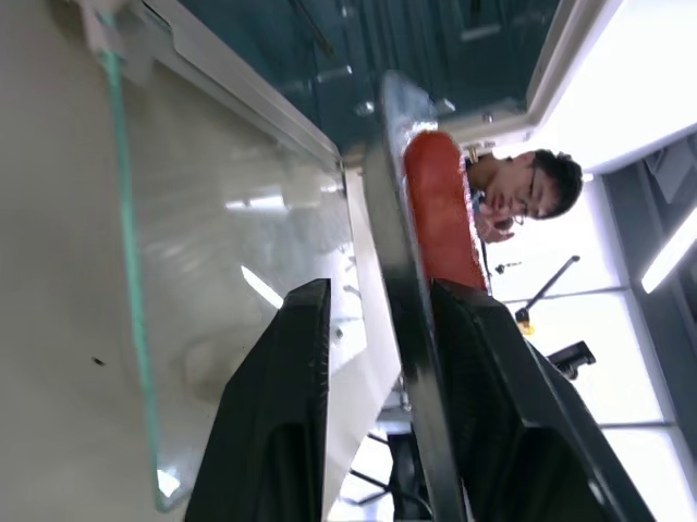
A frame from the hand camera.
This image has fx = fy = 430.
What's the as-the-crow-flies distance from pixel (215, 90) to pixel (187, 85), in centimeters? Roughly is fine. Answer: about 2cm
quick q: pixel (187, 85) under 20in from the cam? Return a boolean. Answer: true
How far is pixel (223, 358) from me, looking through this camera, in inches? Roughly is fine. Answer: about 8in
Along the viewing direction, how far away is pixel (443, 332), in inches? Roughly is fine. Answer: about 3in
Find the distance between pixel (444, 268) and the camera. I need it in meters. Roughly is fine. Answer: about 0.10m
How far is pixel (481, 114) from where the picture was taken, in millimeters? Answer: about 328mm
